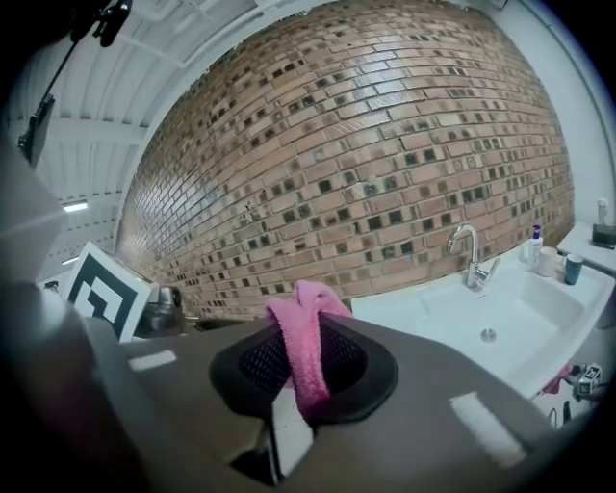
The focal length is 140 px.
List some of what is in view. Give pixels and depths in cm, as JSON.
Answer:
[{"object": "brick wall", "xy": [365, 143], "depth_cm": 42.7}]

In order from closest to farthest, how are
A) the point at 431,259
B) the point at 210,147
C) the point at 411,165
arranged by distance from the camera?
the point at 411,165 < the point at 431,259 < the point at 210,147

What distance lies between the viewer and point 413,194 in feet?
1.405

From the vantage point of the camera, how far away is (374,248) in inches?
20.16

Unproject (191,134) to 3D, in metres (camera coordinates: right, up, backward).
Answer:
(-0.686, 0.636, -0.590)

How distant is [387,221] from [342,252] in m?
0.201

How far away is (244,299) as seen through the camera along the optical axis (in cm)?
76.1

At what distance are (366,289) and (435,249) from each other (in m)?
0.314

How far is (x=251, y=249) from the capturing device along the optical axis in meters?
0.657

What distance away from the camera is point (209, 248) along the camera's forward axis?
0.740 meters

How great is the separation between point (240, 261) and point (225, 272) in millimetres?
147

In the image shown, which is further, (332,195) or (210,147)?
(210,147)

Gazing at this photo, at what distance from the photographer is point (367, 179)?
0.460 m

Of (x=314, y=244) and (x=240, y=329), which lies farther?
(x=314, y=244)

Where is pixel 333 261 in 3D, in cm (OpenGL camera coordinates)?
(9.9, -7.3, -56.7)

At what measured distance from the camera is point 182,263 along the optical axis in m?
0.870

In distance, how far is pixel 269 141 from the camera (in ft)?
1.662

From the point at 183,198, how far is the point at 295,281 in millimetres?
845
